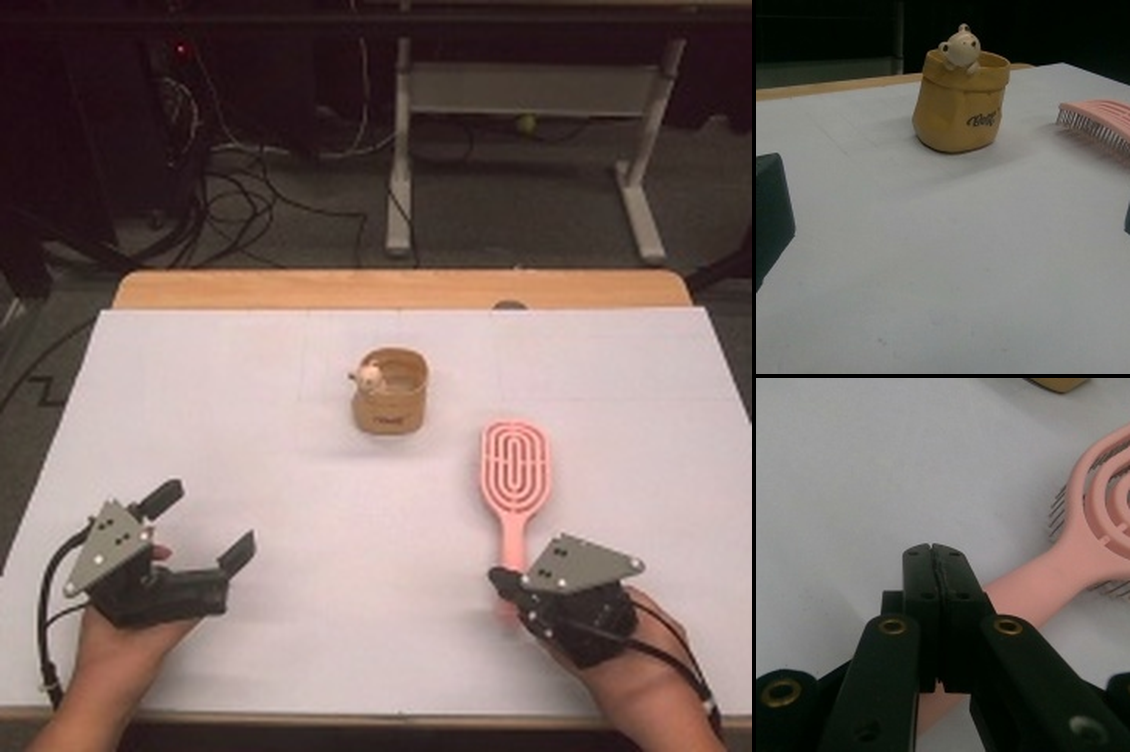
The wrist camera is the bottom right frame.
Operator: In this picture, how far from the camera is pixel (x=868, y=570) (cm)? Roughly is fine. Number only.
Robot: 14
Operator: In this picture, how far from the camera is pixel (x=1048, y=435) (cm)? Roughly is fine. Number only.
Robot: 22
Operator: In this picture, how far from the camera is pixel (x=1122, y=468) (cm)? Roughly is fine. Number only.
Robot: 16
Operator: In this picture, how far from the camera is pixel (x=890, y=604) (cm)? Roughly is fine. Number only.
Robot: 9
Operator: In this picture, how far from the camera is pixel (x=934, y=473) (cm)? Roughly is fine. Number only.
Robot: 18
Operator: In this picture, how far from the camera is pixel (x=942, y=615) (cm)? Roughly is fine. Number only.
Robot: 8
